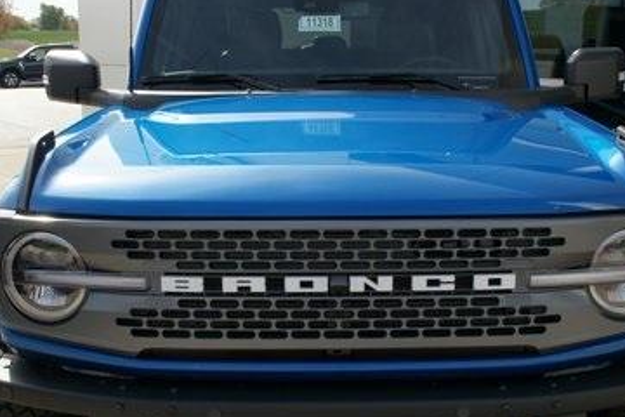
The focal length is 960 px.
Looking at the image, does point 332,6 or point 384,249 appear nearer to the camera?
point 384,249

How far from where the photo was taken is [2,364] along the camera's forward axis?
257 centimetres

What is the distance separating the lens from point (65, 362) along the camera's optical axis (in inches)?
98.5

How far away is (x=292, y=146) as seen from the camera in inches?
105

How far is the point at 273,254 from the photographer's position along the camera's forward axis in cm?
237

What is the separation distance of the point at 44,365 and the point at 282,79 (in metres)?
1.58

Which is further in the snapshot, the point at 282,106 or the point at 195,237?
the point at 282,106

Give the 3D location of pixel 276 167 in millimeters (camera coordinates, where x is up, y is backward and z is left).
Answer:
(106, -2497, 92)

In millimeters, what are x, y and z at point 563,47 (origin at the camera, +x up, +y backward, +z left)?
(1375, -8154, -2147)

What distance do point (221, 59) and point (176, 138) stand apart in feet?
3.27

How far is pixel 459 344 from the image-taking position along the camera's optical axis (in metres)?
2.41

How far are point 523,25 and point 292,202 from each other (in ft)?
6.29

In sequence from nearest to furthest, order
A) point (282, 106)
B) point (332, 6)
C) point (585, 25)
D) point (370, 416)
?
point (370, 416) < point (282, 106) < point (332, 6) < point (585, 25)

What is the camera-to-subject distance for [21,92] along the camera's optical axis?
1472 inches

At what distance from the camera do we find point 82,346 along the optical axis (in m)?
2.48

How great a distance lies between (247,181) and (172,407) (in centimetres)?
58

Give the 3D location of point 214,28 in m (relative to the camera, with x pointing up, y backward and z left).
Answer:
(0.73, -3.90, 0.40)

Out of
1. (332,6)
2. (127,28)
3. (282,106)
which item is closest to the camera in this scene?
(282,106)

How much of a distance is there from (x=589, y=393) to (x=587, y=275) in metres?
0.29

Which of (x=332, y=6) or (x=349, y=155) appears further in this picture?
(x=332, y=6)

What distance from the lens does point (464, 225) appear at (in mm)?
2359

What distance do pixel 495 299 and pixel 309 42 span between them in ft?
5.76

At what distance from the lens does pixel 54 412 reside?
2.50 metres
